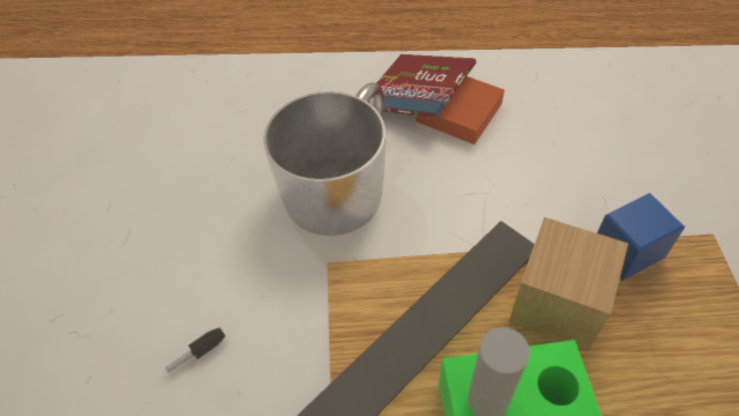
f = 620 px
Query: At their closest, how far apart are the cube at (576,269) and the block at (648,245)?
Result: 10 mm
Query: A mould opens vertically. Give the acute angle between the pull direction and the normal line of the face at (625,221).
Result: 1 deg
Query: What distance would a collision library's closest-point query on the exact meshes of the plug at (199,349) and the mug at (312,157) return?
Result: 89 mm
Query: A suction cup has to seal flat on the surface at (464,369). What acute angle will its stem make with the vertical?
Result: 0 deg
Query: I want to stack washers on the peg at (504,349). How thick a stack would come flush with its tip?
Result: 62 mm
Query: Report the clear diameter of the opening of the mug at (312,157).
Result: 75 mm
